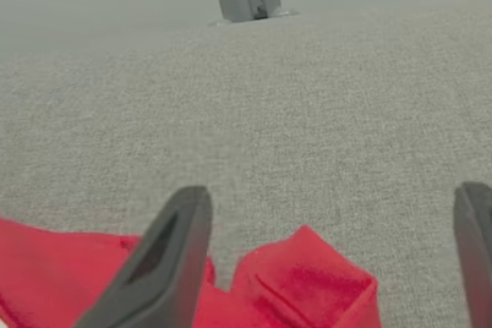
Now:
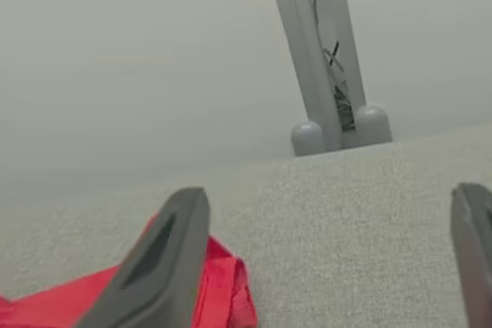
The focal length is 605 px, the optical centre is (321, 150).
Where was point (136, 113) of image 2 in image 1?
[45, 2]
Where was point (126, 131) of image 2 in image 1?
[34, 22]
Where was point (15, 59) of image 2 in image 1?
out of view
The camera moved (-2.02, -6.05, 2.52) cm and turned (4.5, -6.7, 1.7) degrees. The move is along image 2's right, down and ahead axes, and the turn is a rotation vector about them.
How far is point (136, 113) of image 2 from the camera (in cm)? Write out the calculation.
Same point in image 1: (45, 2)
Lens distortion: small
With the camera's turn undone = (45, 2) rotated by (-4.5, 6.7, -1.7) degrees = (127, 64)
Parallax in y = 64 - 113 = -49 px
Pixels from centre = 64 - 150 = -86 px
Depth = (focal length * move down - pixels from centre * move ahead) / parallax = (605 * (-6.05) - (-86) * 2.52) / (-49) = (-3660.25 - (-216.72)) / (-49) = -3443.53 / (-49) = 70.3 cm
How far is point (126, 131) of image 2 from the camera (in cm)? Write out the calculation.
Same point in image 1: (34, 22)
Lens distortion: small
With the camera's turn undone = (34, 22) rotated by (-4.5, 6.7, -1.7) degrees = (117, 83)
Parallax in y = 83 - 131 = -48 px
Pixels from centre = 83 - 150 = -67 px
Depth = (focal length * move down - pixels from centre * move ahead) / parallax = (605 * (-6.05) - (-67) * 2.52) / (-48) = (-3660.25 - (-168.84)) / (-48) = -3491.41 / (-48) = 72.7 cm
